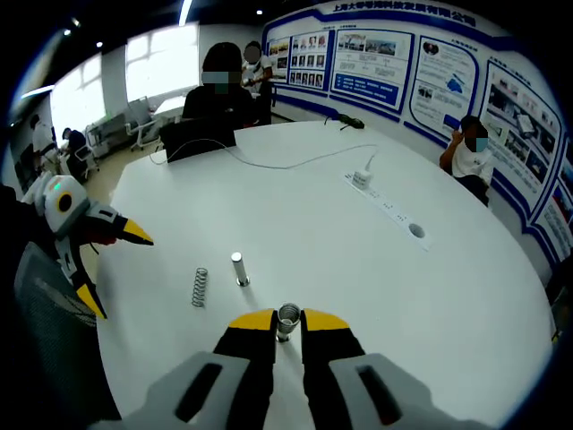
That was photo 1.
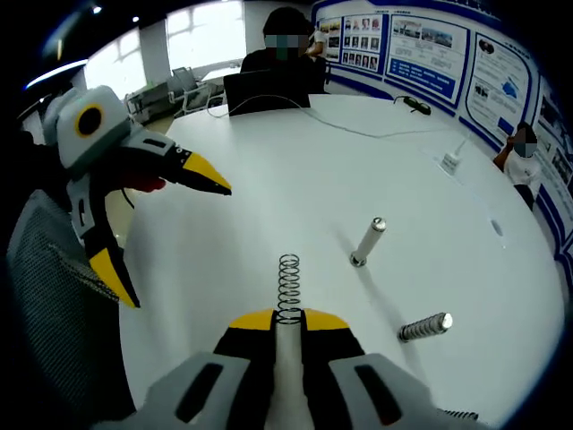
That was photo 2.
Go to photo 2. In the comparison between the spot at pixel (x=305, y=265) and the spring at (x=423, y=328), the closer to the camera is the spring at (x=423, y=328).
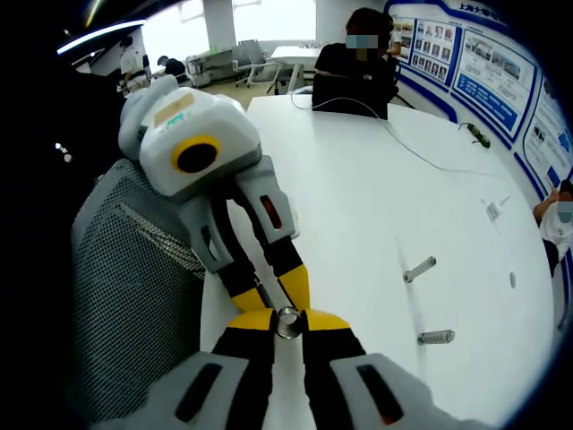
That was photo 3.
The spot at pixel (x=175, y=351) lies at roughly 15.7 cm from the camera.
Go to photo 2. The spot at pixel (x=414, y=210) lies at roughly 21.4 cm from the camera.
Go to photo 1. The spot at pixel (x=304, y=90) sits 265.7 cm from the camera.
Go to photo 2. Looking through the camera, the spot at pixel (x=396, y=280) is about 15.6 cm away.
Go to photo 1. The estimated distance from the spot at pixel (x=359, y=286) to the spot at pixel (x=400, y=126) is 214.0 cm.
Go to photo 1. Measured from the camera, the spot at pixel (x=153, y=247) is 25.3 cm away.
